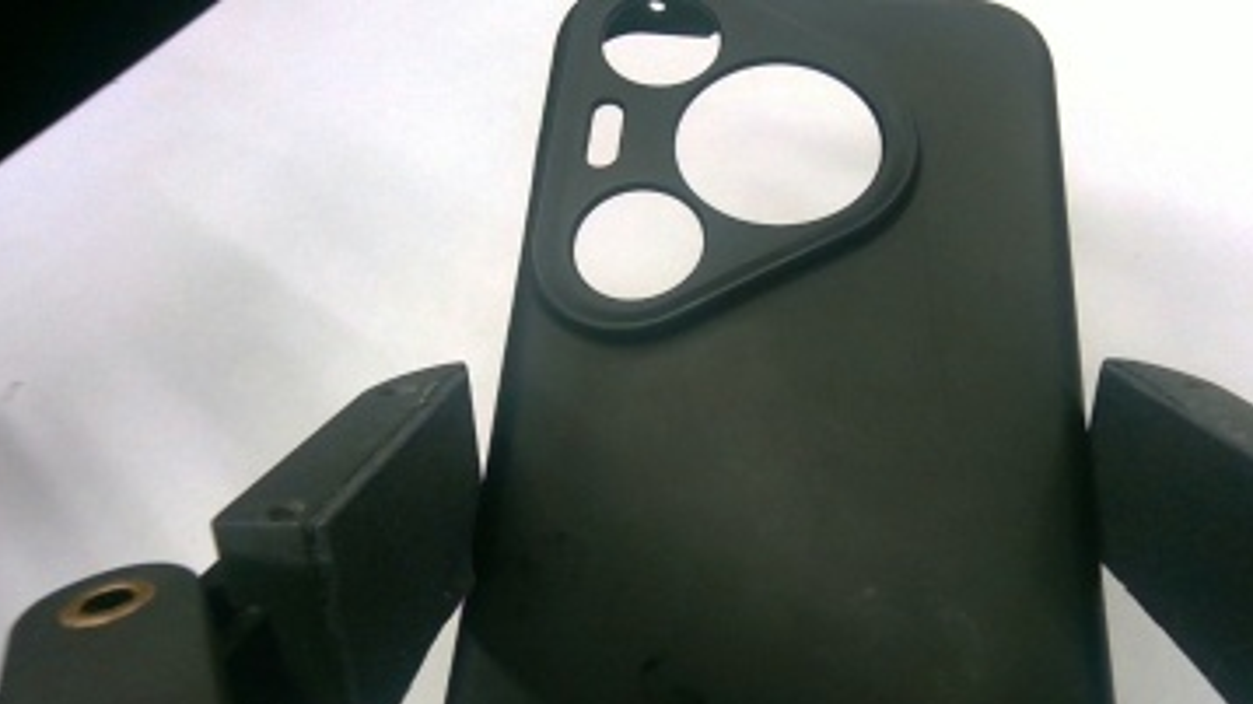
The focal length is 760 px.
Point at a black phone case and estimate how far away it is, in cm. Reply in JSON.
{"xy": [782, 653], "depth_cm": 7.9}
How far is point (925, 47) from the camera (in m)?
0.105
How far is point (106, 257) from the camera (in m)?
0.291
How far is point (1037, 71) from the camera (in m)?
0.103
